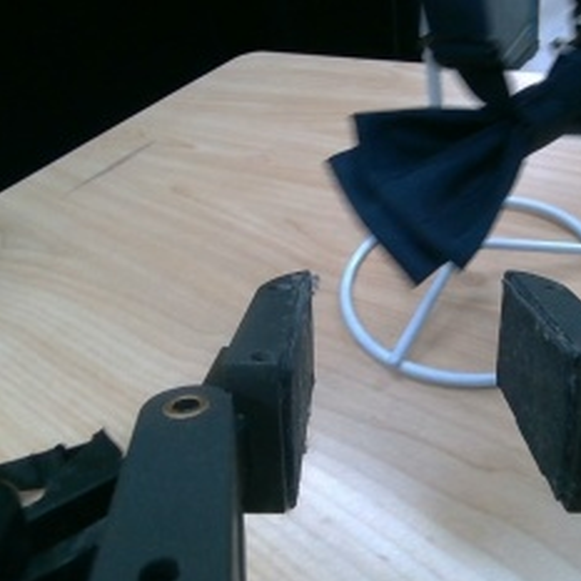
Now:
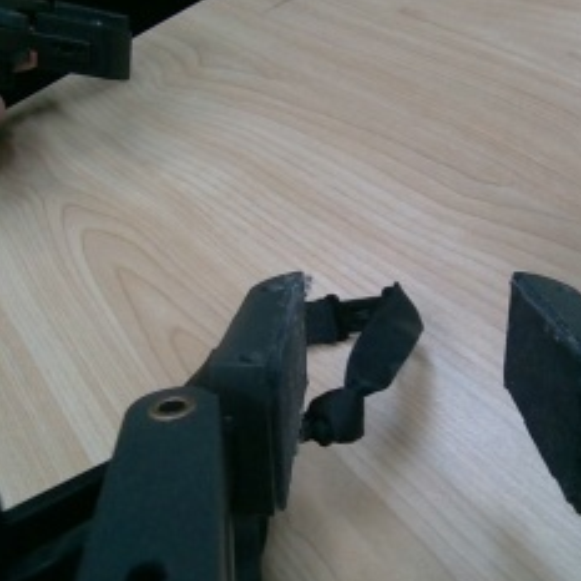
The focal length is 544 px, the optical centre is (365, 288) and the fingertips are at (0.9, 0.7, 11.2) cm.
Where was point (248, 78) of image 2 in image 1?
[40, 257]
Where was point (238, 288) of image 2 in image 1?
out of view
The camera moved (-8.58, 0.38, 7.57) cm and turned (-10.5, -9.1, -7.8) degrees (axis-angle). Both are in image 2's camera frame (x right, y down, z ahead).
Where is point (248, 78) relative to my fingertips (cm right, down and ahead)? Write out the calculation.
In image 1: (40, 257)
Lens distortion: small
With the camera's turn undone = (40, 257) rotated by (10.5, 9.1, 7.8) degrees = (153, 124)
Shift in x = 153 - 248 = -95 px
Pixels from centre = 153 - 365 = -212 px
Depth = (focal length * move right - pixels from centre * move ahead) / shift = (544 * (-8.58) - (-212) * 7.57) / (-95) = (-4667.52 - (-1604.84)) / (-95) = -3062.68 / (-95) = 32.2 cm
Right of the camera = (x - centre x) * depth / focal length = (248 - 365) * 32.2 / 544 = -6.9 cm
Down from the camera = (y - centre y) * depth / focal length = (78 - 288) * 32.2 / 544 = -12.4 cm
Offset = (right, down, depth) - fingertips = (-6.9, -12.4, 32.2) - (0.9, 0.7, 11.2) = (-7.8, -13.1, 21.0) cm
Would closing now pinch that exact spot? no
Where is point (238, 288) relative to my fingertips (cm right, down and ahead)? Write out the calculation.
In image 1: out of view, so can't triangulate
Depth by eye ≈ 20.9 cm
Right of the camera = (x - centre x) * depth / focal length = (238 - 365) * 20.9 / 544 = -4.9 cm
Down from the camera = (y - centre y) * depth / focal length = (288 - 288) * 20.9 / 544 = 0.0 cm
Offset = (right, down, depth) - fingertips = (-4.9, 0.0, 20.9) - (0.9, 0.7, 11.2) = (-5.8, -0.7, 9.7) cm
Would closing now pinch that exact spot? no
